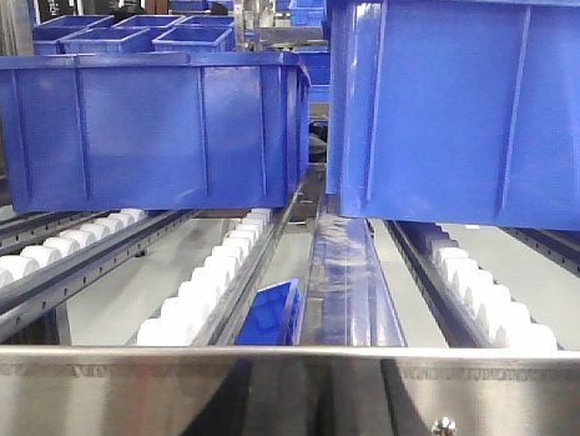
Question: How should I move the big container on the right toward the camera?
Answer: Grip it securely and pull it slowly and straight along the rollers so it doesn't catch on the rails.

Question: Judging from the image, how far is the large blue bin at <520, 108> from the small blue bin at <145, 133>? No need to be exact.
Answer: 16 inches.

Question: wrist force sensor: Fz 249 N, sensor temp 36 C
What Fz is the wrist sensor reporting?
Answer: 249 N

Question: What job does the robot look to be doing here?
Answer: It seems to be picking or handling plastic containers on a roller rack.

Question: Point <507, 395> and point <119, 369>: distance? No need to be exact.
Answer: 5 inches.

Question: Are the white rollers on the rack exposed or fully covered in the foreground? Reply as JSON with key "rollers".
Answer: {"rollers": "exposed"}

